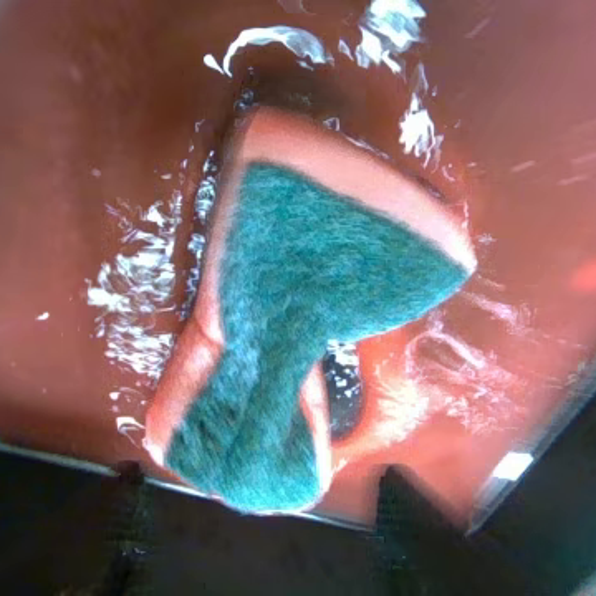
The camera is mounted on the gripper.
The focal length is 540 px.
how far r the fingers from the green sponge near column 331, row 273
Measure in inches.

1.6 inches

